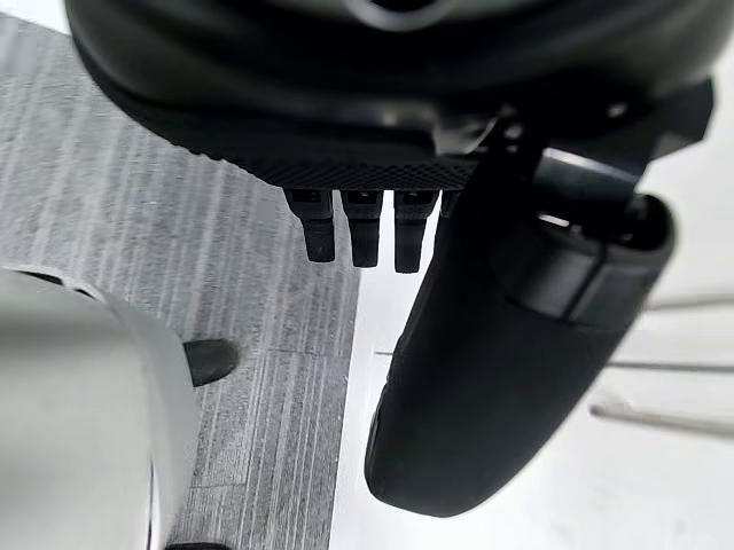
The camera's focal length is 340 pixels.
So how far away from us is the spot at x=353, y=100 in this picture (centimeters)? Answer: 4.5 cm
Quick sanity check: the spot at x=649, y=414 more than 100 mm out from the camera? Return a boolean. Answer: True
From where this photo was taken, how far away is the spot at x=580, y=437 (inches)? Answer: 9.0 in
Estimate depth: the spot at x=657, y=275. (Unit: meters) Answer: 0.041 m
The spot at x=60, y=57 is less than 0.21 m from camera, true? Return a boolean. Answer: False
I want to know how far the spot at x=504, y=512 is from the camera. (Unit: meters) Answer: 0.275 m
